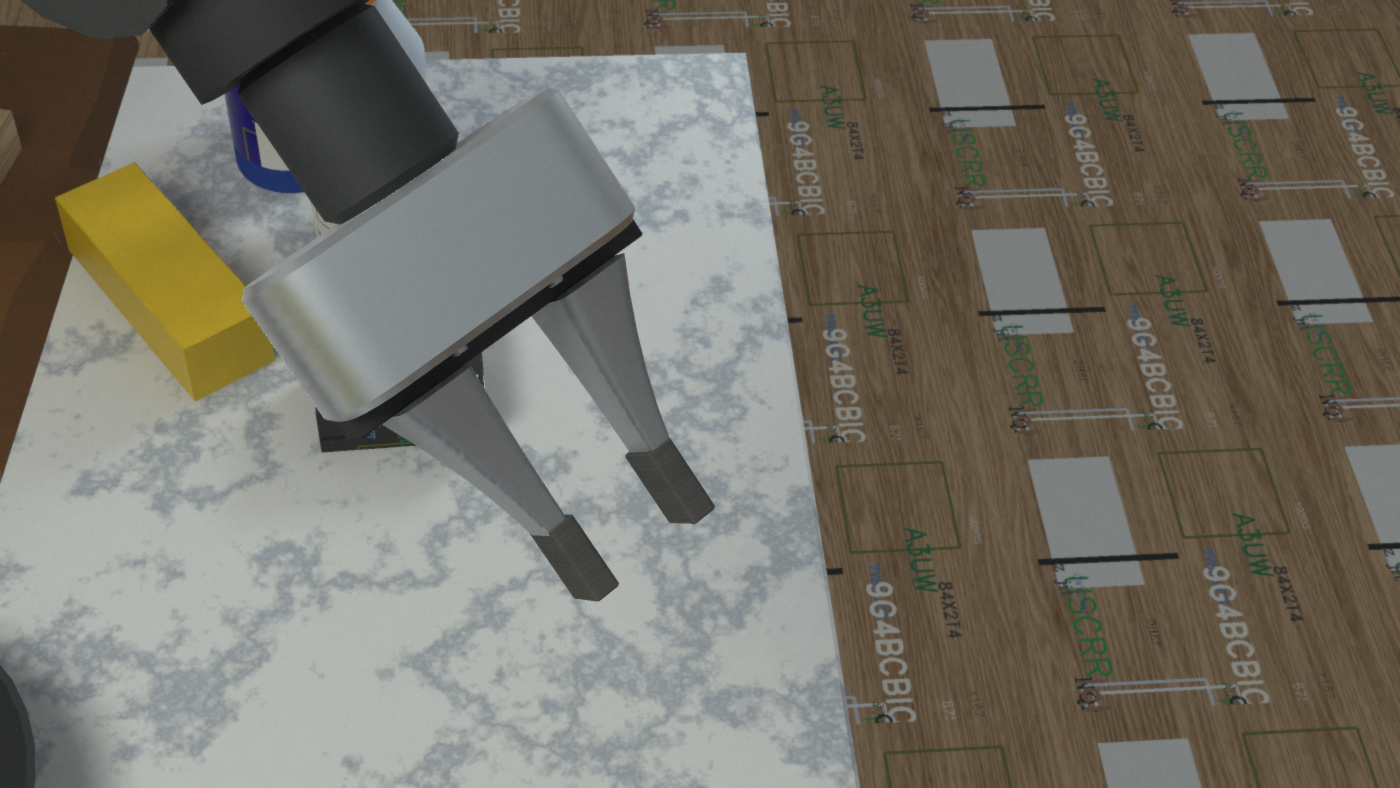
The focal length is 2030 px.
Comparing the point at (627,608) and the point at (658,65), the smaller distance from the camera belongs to the point at (627,608).
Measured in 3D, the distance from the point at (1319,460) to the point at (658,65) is 1079 mm.
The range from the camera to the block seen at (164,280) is 891 mm.
